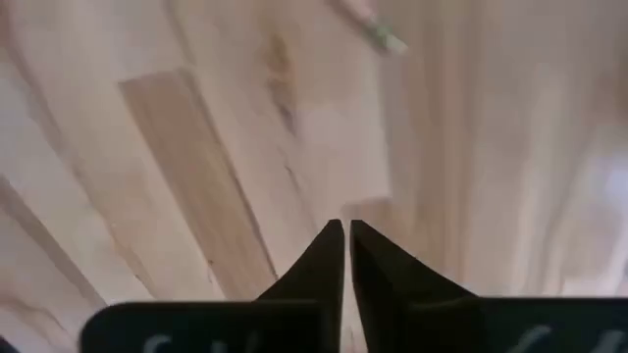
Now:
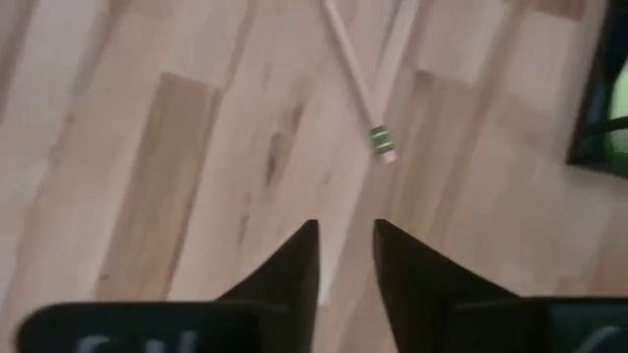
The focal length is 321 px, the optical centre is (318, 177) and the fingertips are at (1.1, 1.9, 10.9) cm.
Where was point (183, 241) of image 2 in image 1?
[250, 206]
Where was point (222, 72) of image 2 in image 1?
[173, 47]
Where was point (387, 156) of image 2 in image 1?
[394, 47]
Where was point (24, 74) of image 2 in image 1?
out of view
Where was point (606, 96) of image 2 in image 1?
out of view
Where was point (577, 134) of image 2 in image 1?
out of view
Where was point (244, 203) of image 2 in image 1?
[280, 155]
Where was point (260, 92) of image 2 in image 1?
[230, 48]
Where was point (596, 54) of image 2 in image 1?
out of view
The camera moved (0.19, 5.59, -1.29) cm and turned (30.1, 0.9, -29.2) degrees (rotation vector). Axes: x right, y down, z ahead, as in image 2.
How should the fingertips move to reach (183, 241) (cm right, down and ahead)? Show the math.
Match in image 1: (250, 206)
Lens distortion: small
With the camera's turn undone = (250, 206) rotated by (-30.1, -0.9, 29.2) degrees = (178, 345)
Shift in y = 345 − 241 = 104 px
Pixels from centre = 345 − 177 = 168 px
Depth = (focal length × move down − pixels from centre × move ahead) ÷ shift = (321 × 5.59 − 168 × (-1.29)) ÷ 104 = (1794.39 − (-216.72)) ÷ 104 = 2011.11 ÷ 104 = 19.3 cm
Right of the camera = (x − centre x) × depth ÷ focal length = (183 − 318) × 19.3 ÷ 321 = -8.1 cm
Down from the camera = (y − centre y) × depth ÷ focal length = (241 − 177) × 19.3 ÷ 321 = 3.8 cm
From the fingertips = (right, down, depth) − fingertips = (-8.1, 3.8, 19.3) − (1.1, 1.9, 10.9) = (-9.2, 1.9, 8.4) cm
Is that point where the fingertips would close? no
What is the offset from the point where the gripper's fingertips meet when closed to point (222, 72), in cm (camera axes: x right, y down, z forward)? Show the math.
Match in image 1: (173, 47)
Lens distortion: small
With the camera's turn undone = (173, 47) rotated by (-30.1, -0.9, 29.2) degrees = (217, 166)
Shift in y = 166 − 72 = 94 px
Pixels from centre = 166 − 177 = -11 px
Depth = (focal length × move down − pixels from centre × move ahead) ÷ shift = (321 × 5.59 − (-11) × (-1.29)) ÷ 94 = (1794.39 − 14.19) ÷ 94 = 1780.2 ÷ 94 = 18.9 cm
Right of the camera = (x − centre x) × depth ÷ focal length = (222 − 318) × 18.9 ÷ 321 = -5.7 cm
Down from the camera = (y − centre y) × depth ÷ focal length = (72 − 177) × 18.9 ÷ 321 = -6.2 cm
From the fingertips = (right, down, depth) − fingertips = (-5.7, -6.2, 18.9) − (1.1, 1.9, 10.9) = (-6.8, -8.1, 8.0) cm
Is that point where the fingertips would close? no
